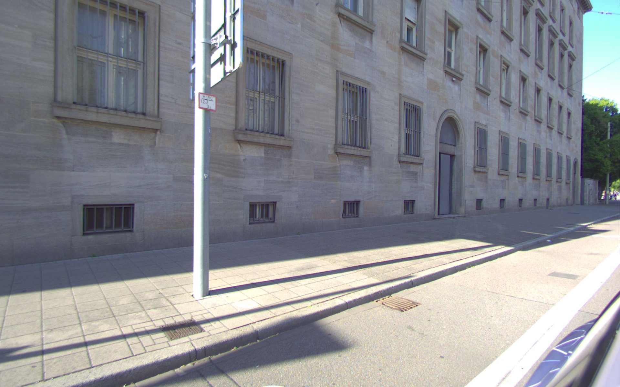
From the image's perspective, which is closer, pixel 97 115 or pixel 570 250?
pixel 97 115

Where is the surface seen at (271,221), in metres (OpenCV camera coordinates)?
(-0.89, 0.79, 8.30)

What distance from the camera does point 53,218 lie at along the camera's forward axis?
5.39 m

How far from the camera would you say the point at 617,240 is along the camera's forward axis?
392 inches

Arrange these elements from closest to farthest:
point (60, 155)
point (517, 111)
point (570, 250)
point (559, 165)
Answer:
1. point (60, 155)
2. point (570, 250)
3. point (517, 111)
4. point (559, 165)

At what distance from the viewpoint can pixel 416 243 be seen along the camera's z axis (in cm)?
804

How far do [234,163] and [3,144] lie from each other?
3964 millimetres

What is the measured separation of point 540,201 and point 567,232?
13.7 metres

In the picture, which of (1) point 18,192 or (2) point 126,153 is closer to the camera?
(1) point 18,192

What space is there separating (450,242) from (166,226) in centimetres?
701

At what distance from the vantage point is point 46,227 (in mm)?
5330

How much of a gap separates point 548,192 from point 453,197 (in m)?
14.7

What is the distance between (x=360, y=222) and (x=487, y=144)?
1062 centimetres

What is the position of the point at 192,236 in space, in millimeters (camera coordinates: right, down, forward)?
(-2446, 971, 6898)

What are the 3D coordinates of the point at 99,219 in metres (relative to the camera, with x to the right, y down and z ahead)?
(-3.83, 0.53, 5.96)

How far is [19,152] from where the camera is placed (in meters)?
5.09

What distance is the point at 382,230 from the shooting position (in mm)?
9971

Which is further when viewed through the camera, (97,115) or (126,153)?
(126,153)

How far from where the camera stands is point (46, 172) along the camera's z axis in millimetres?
5324

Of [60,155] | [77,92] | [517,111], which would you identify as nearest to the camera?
[60,155]

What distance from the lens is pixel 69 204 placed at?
18.1ft

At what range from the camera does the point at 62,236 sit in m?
5.46

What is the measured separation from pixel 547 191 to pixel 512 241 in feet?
66.5
